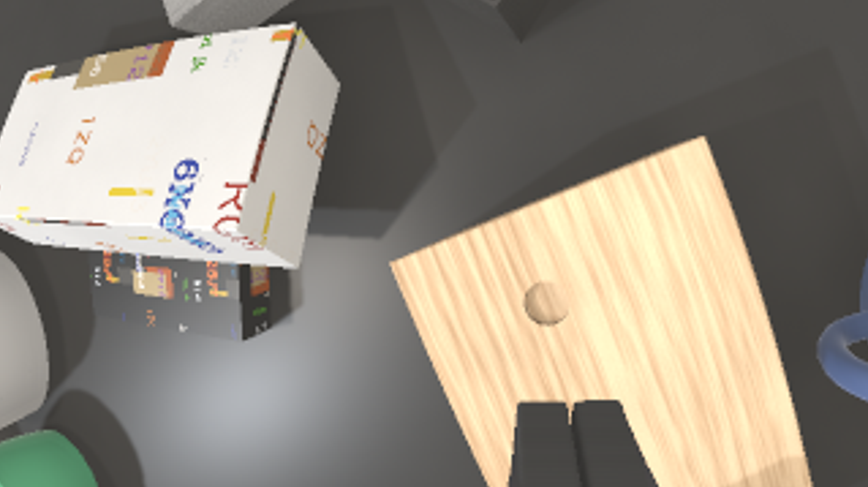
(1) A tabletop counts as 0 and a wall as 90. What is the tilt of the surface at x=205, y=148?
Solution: 25 degrees
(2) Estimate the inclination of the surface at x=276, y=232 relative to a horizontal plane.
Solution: 90 degrees
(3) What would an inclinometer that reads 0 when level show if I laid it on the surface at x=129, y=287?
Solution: 0 degrees
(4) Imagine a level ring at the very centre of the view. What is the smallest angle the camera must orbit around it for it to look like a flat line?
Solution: 71 degrees
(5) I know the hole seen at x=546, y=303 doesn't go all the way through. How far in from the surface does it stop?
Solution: 0.3 cm
